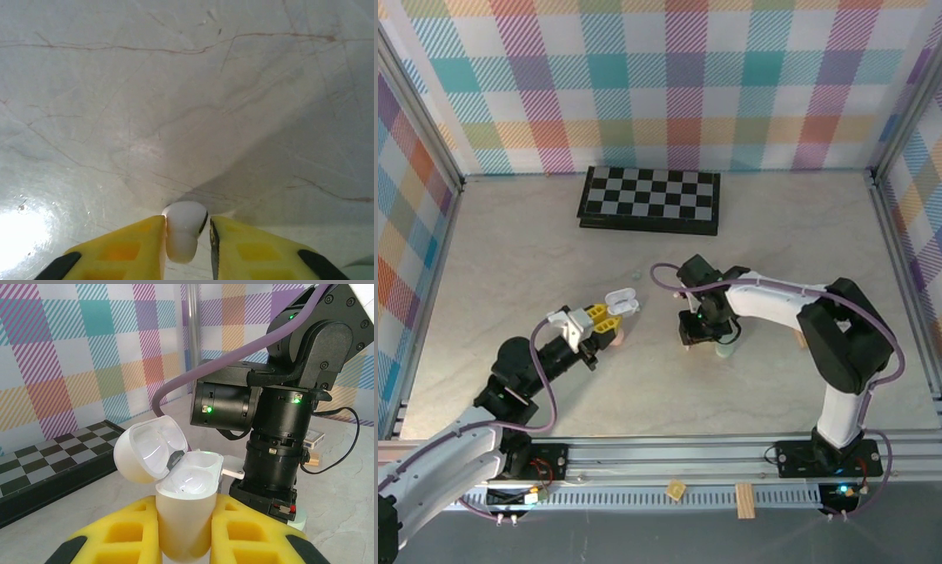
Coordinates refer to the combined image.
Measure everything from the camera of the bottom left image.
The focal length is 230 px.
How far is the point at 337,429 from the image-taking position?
22.54 inches

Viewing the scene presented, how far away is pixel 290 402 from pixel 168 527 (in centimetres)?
19.1

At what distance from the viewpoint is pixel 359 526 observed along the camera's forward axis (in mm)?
314

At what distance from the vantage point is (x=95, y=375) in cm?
64.6

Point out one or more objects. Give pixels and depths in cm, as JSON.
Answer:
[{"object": "lid", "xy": [150, 453], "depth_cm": 8.4}, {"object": "charging case", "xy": [184, 517], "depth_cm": 7.0}]

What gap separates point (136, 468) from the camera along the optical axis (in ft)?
0.239

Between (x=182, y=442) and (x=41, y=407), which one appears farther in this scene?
(x=41, y=407)

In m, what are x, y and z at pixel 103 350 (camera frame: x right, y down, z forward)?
(-0.228, -0.212, 0.648)

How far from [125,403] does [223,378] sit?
0.572m

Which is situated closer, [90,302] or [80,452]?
[80,452]

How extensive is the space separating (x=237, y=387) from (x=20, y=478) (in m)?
0.407

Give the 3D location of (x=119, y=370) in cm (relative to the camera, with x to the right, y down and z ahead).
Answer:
(-19.6, -16.6, 70.2)

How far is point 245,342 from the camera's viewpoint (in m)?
0.794

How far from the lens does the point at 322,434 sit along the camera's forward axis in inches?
20.38

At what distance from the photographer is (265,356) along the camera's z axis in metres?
0.766

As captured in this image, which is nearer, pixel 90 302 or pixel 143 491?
pixel 143 491

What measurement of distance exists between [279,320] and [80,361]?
53.4 centimetres

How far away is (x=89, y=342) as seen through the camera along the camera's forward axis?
2.016ft
